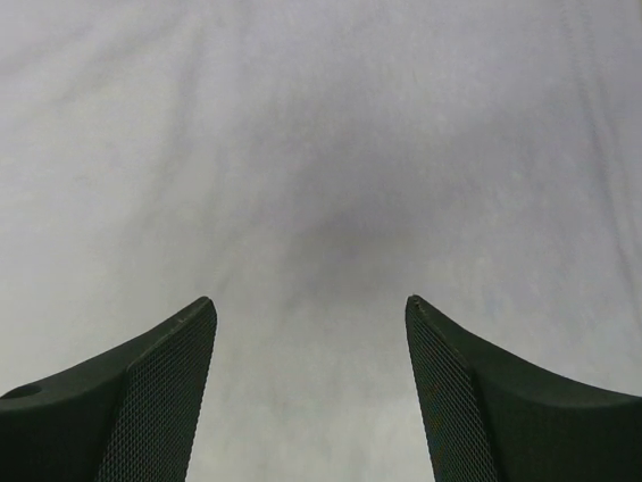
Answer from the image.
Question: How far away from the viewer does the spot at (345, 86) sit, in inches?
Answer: 7.2 inches.

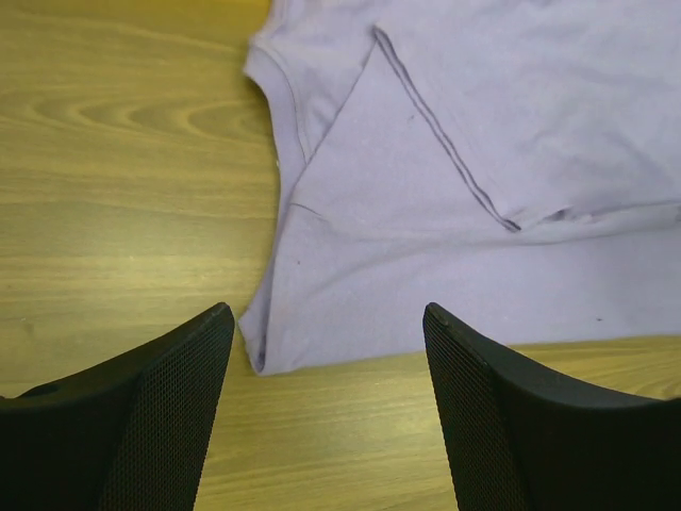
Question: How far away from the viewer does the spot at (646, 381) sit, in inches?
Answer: 13.9 inches.

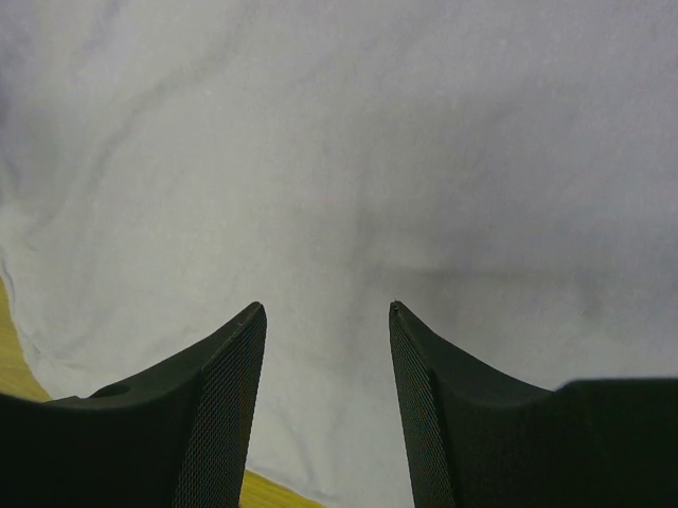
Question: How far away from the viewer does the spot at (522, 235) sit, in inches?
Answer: 6.5 inches.

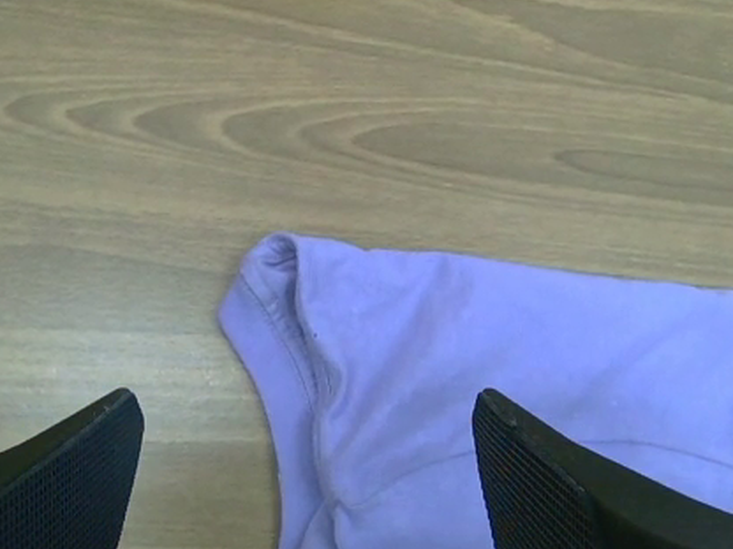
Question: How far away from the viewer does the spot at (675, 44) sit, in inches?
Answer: 14.1 inches.

